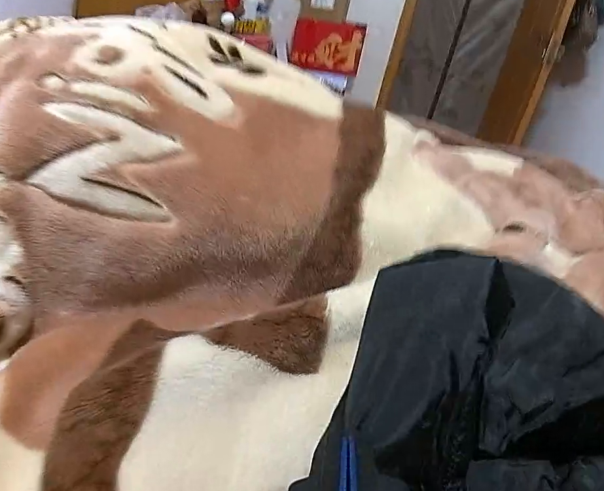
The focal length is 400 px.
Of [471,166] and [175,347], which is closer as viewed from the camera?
[175,347]

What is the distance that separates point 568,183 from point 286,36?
1.928m

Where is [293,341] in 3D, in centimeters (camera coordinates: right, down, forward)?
(-0.7, 7.3, 30.2)

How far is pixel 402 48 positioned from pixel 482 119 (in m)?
0.860

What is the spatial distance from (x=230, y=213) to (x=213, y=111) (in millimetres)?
114

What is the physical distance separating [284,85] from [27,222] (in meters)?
0.307

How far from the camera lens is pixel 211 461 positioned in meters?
0.226

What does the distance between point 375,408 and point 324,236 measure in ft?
0.784

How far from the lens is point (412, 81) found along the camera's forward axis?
2.560m

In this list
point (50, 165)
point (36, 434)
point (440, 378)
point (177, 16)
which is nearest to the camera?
point (440, 378)

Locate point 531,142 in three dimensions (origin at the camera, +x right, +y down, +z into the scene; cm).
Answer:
(143.4, -74.5, 225.3)

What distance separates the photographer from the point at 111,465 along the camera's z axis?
0.697 ft

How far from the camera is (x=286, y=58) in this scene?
7.163ft

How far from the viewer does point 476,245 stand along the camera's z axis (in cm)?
40.5

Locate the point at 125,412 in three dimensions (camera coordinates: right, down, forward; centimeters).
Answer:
(-12.4, 10.7, 24.1)

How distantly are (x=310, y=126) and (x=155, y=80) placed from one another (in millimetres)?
167

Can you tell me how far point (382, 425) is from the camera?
0.140 metres

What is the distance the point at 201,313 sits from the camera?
0.332 meters

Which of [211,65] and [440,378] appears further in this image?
[211,65]

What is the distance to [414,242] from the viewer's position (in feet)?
1.297

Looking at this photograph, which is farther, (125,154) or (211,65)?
(211,65)

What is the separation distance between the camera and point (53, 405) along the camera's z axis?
0.237 m

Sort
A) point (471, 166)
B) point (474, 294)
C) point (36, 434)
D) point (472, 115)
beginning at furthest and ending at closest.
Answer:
point (472, 115)
point (471, 166)
point (36, 434)
point (474, 294)
